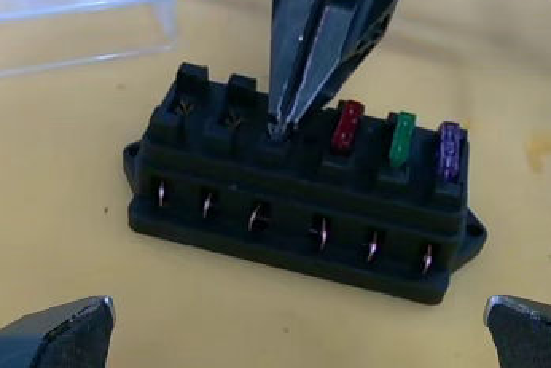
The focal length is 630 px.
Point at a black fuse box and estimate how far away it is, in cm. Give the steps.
Pixel: (316, 204)
Opposite edges: (141, 140), (480, 224)
Span in pixels = √((480 − 141)² + (224 − 140)²) = 349 px
Actual span ≈ 11.0 cm
Distance from the camera = focal length × actual span ÷ span in pixels = 630 × 11.0 ÷ 349 = 19.9 cm
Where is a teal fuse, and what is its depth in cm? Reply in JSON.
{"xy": [405, 121], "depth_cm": 18.1}
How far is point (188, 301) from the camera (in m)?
0.185
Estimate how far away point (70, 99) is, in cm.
22.3
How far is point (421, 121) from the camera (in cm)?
23.5
